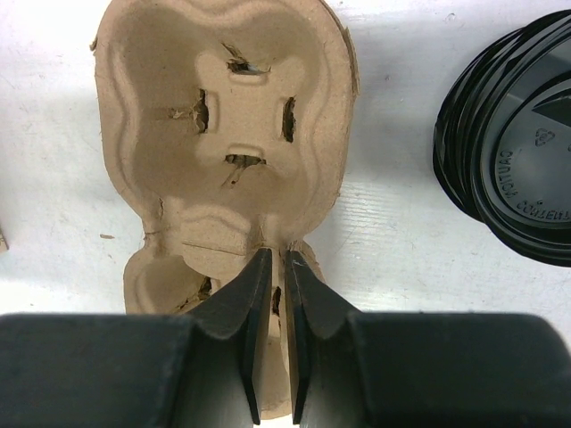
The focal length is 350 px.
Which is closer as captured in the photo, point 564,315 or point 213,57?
point 213,57

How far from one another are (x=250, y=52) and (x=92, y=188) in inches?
6.62

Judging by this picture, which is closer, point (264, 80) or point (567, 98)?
point (567, 98)

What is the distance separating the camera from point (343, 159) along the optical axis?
130 millimetres

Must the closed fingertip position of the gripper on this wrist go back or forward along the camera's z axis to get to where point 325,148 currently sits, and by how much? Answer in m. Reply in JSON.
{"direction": "back", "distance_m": 0.020}

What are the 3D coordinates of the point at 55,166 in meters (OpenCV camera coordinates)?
(-0.165, -0.034, 0.252)

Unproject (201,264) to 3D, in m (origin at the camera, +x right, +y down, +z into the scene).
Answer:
(-0.038, 0.024, 0.161)

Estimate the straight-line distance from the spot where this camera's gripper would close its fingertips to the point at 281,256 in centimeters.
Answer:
0.4

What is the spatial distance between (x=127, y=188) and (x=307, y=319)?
4.55 inches

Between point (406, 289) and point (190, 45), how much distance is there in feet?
0.613

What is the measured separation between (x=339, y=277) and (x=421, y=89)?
0.408 feet

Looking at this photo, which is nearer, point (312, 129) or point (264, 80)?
point (312, 129)

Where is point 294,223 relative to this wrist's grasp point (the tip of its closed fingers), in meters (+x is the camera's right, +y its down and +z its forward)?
(0.007, -0.014, -0.007)

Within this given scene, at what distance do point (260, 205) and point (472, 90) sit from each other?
97mm

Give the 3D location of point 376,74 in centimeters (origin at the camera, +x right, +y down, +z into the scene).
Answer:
(4.9, -7.3, 18.4)

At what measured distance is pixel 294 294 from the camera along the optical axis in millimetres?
97

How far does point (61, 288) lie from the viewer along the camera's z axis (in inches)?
11.74

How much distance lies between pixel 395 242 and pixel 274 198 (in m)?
0.095

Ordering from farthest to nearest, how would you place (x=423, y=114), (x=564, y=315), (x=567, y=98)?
(x=564, y=315), (x=423, y=114), (x=567, y=98)

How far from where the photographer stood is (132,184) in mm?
157

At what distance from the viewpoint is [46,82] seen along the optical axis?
22.9 cm

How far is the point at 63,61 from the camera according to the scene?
0.221m

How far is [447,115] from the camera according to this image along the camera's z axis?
15.2 cm

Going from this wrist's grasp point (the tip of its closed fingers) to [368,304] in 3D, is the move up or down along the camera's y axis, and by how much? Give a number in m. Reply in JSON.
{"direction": "down", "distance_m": 0.043}

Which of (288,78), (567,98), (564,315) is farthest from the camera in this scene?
(564,315)

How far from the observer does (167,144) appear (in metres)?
0.168

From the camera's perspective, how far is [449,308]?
0.224 meters
